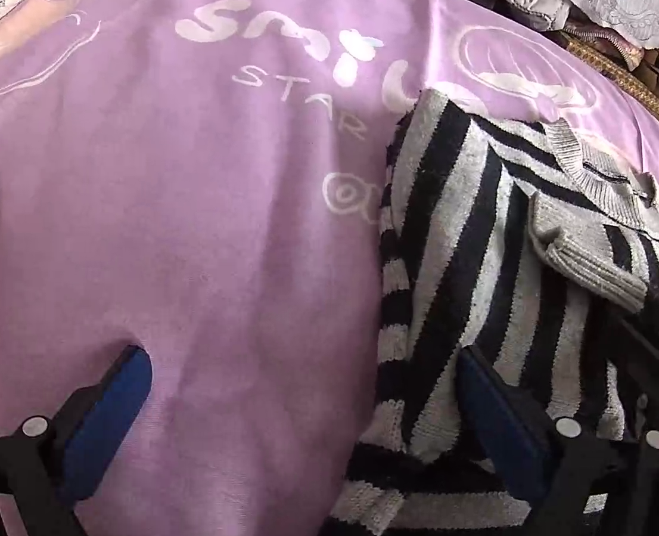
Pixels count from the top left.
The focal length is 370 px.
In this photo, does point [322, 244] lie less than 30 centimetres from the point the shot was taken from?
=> yes
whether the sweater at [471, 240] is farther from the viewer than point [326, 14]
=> no
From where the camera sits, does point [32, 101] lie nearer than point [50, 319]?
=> no
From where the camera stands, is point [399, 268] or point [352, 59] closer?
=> point [399, 268]
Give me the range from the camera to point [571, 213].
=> 17.1 centimetres
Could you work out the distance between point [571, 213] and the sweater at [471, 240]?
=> 9.4 centimetres
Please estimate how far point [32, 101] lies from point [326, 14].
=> 22.3 centimetres
